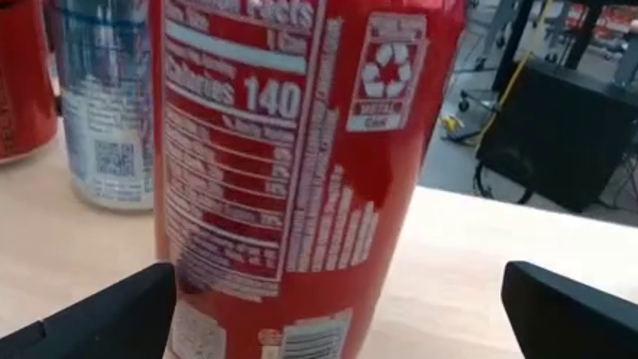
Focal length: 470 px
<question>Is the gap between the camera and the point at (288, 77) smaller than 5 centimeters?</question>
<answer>No</answer>
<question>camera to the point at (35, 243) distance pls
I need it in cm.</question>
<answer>16.7 centimeters</answer>
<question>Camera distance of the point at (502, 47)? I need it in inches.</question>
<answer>140.2 inches</answer>
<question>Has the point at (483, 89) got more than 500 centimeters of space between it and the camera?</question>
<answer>No</answer>
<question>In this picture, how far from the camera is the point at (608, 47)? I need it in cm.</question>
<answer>279.6 centimeters</answer>
